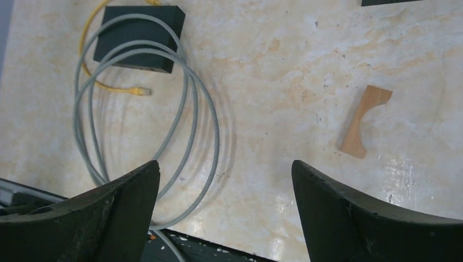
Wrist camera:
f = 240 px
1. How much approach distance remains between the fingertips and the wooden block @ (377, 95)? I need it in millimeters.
106
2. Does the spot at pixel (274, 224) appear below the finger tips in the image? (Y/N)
Y
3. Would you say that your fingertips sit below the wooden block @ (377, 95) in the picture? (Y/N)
Y
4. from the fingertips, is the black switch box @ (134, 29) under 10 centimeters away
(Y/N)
N
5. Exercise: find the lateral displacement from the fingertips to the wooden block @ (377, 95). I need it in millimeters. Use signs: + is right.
+155
